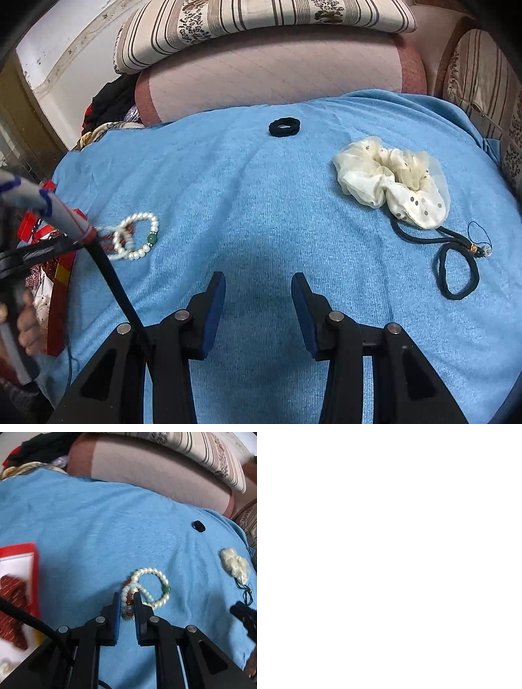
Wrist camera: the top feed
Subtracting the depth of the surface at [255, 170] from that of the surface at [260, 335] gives -95 mm.
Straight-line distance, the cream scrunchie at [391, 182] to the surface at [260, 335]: 168 mm.
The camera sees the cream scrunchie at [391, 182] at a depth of 146 mm.
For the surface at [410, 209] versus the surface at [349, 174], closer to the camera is the surface at [410, 209].
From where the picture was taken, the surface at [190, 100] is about 400 mm away.
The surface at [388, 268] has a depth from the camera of 139 mm.
